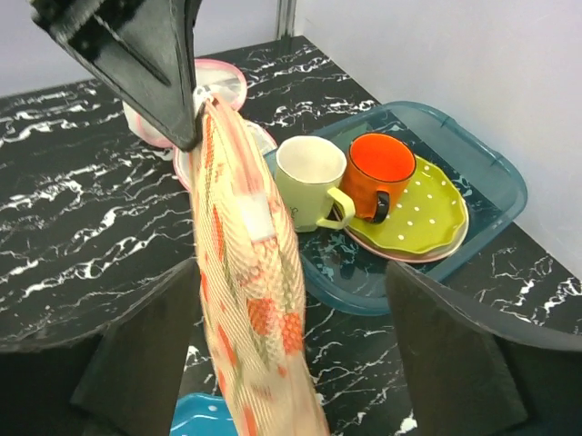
Input: To approach the orange mug from its side facing away from the gripper, should you come in from the left or right, in the camera's view?
Output: right
Input: Would the orange mug sit on the right once the photo is rotated through 180 degrees?
Output: no
